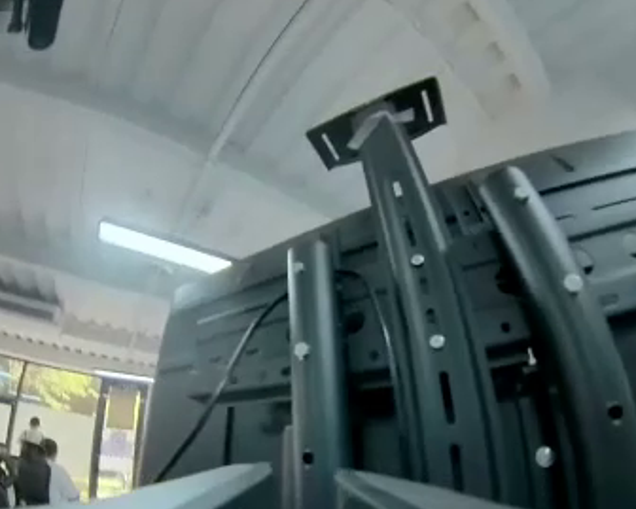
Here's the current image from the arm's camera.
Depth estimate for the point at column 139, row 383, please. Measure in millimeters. about 4124 mm
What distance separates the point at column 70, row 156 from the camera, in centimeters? about 159.8 cm
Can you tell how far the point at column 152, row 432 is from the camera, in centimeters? about 46.7 cm
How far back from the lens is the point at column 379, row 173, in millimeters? about 401 mm
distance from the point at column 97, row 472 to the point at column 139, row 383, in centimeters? about 169.7 cm
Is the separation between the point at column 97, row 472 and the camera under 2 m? no
